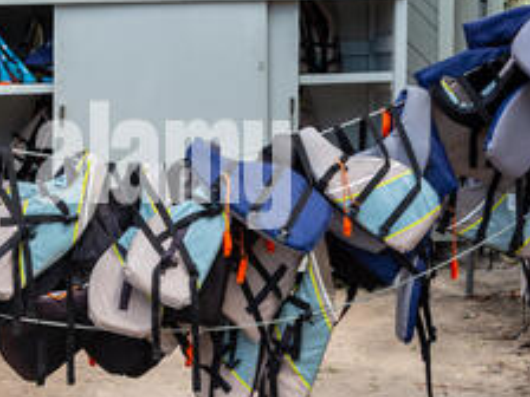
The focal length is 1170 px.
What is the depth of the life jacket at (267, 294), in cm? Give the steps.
Edges: (284, 246), (234, 326)
Actual size ~ 31.8 cm
Apparent size = sqrt((284 - 234)**2 + (326 - 246)**2) = 94 px
Distance = focal length * actual size / apparent size = 1170 * 31.8 / 94 = 395.8 cm
